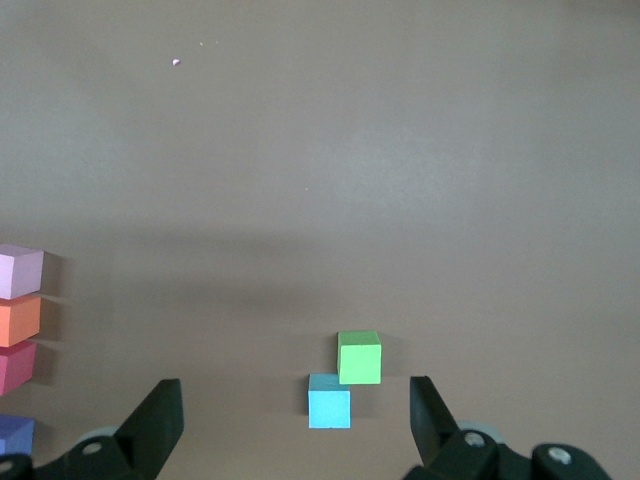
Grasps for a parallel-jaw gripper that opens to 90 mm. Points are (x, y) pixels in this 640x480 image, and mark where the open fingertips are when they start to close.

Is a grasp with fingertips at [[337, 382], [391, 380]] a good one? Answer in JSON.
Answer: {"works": false, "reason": "blocked"}

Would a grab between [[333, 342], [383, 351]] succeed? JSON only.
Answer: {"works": true}

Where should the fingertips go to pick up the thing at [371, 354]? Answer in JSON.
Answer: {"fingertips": [[332, 355], [384, 355]]}

